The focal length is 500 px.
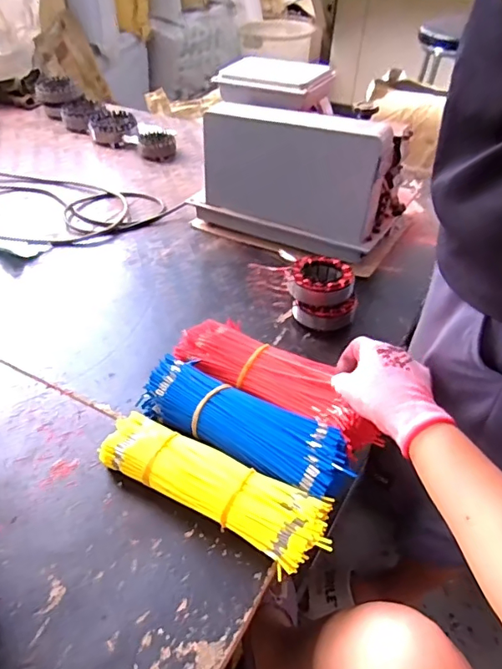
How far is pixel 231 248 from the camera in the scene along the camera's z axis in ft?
2.968

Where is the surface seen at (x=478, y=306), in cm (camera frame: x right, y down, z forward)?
(19.1, -2.0, 44.0)

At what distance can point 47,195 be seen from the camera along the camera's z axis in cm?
103.9

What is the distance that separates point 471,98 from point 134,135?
95.1 cm

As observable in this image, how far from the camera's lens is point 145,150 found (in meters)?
1.181

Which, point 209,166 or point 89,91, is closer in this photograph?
point 209,166

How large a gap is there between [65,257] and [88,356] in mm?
268

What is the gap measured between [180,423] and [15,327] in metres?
0.338

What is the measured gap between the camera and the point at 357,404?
44.7 centimetres

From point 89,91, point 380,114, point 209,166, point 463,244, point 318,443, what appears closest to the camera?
point 463,244

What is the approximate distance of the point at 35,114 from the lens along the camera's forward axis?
1.404 meters

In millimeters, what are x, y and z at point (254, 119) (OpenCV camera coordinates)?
(2, -316, 806)

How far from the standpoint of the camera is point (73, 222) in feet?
3.147

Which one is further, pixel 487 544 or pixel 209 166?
pixel 209 166

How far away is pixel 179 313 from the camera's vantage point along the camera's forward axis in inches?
29.63

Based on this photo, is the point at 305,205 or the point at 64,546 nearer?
the point at 64,546

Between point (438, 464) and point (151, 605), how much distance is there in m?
0.275

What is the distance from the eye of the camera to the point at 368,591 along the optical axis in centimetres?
87.1

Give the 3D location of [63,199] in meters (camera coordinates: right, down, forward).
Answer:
(-0.380, -0.265, 1.032)

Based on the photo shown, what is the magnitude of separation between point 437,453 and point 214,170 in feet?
2.119

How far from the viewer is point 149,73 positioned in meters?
2.125

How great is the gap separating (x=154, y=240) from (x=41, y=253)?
0.195m

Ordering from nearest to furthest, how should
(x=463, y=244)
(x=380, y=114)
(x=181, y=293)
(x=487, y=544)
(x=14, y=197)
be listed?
(x=487, y=544)
(x=463, y=244)
(x=181, y=293)
(x=14, y=197)
(x=380, y=114)
